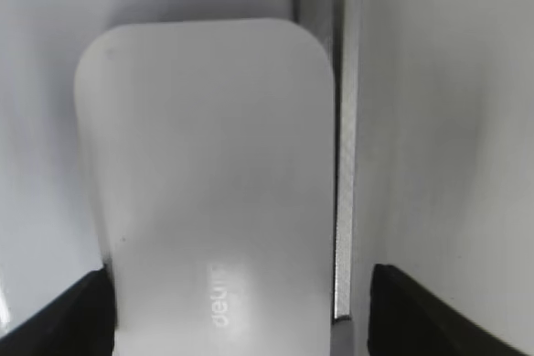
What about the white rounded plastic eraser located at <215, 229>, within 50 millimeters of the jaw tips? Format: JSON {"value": true}
